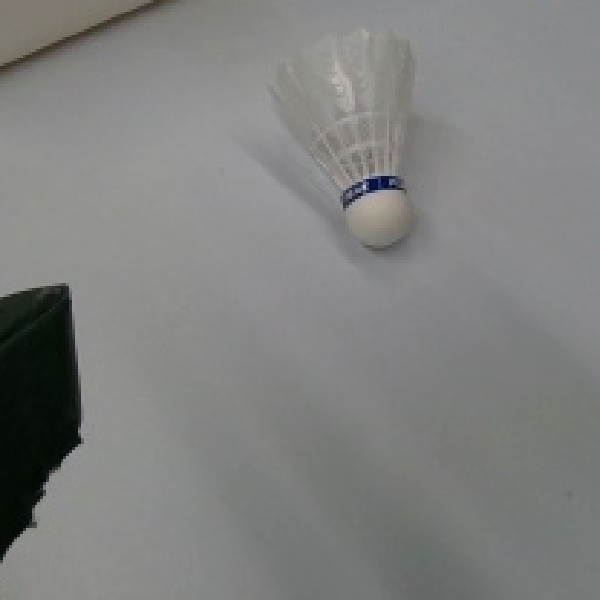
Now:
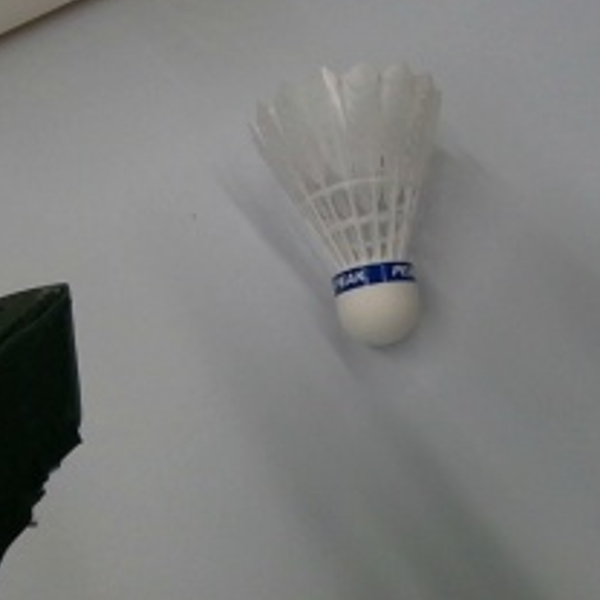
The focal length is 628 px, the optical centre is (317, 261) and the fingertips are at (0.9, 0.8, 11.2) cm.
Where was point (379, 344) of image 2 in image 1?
[380, 247]
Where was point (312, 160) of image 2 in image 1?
[323, 102]
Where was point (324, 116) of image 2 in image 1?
[331, 67]
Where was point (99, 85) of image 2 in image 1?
[135, 80]
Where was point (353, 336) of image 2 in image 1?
[359, 239]
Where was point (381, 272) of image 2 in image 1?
[378, 183]
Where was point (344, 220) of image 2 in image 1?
[349, 147]
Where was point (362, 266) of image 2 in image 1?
[364, 180]
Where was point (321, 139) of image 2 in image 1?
[330, 85]
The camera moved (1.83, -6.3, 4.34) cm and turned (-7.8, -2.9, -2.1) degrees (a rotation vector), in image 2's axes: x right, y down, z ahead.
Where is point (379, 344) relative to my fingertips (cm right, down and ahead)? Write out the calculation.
Same point in image 1: (380, 247)
Lens distortion: small
Without the rotation = (380, 247) rotated by (7.8, 2.9, 2.1) degrees = (415, 163)
Disparity in y = 163 - 344 = -181 px
Pixels from centre = 163 - 261 = -98 px
Depth = (focal length * move down - pixels from centre * move ahead) / disparity = (628 * (-6.3) - (-98) * 4.34) / (-181) = (-3956.4 - (-425.32)) / (-181) = -3531.08 / (-181) = 19.5 cm
Right of the camera = (x - centre x) * depth / focal length = (379 - 317) * 19.5 / 628 = 1.9 cm
Down from the camera = (y - centre y) * depth / focal length = (344 - 261) * 19.5 / 628 = 2.6 cm
Offset = (right, down, depth) - fingertips = (1.9, 2.6, 19.5) - (0.9, 0.8, 11.2) = (1.0, 1.8, 8.3) cm
Is that point where the fingertips would close? no
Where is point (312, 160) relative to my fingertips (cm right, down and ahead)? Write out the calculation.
Same point in image 1: (323, 102)
Lens distortion: small
Without the rotation = (323, 102) rotated by (7.8, 2.9, 2.1) degrees = (364, 8)
Disparity in y = 8 - 160 = -152 px
Pixels from centre = 8 - 261 = -253 px
Depth = (focal length * move down - pixels from centre * move ahead) / disparity = (628 * (-6.3) - (-253) * 4.34) / (-152) = (-3956.4 - (-1098.02)) / (-152) = -2858.38 / (-152) = 18.8 cm
Right of the camera = (x - centre x) * depth / focal length = (312 - 317) * 18.8 / 628 = -0.1 cm
Down from the camera = (y - centre y) * depth / focal length = (160 - 261) * 18.8 / 628 = -3.0 cm
Offset = (right, down, depth) - fingertips = (-0.1, -3.0, 18.8) - (0.9, 0.8, 11.2) = (-1.0, -3.8, 7.6) cm
Is that point where the fingertips would close? no
